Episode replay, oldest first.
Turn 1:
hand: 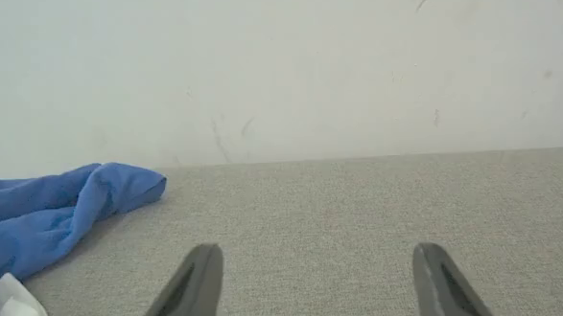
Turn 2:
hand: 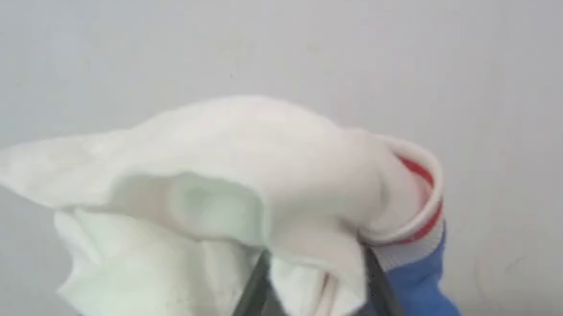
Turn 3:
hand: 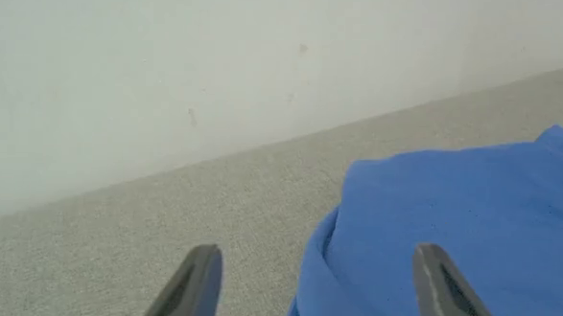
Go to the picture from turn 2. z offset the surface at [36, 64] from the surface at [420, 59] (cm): 11.7
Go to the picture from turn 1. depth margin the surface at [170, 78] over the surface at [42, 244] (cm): 23.0
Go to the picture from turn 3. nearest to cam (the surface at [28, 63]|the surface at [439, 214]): surface at [439, 214]
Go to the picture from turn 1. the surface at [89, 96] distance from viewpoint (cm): 59.8
